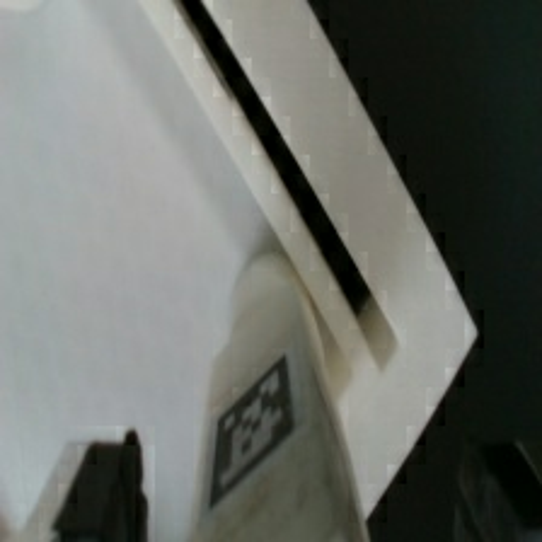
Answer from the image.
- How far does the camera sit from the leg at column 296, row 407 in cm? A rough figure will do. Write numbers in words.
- Eight centimetres
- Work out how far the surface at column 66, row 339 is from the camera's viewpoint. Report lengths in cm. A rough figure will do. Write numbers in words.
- Fourteen centimetres
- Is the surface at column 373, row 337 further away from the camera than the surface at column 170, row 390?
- No
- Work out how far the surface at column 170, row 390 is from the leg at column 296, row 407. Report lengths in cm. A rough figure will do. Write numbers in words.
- Eight centimetres
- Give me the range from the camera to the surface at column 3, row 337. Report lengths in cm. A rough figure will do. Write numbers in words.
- Fourteen centimetres
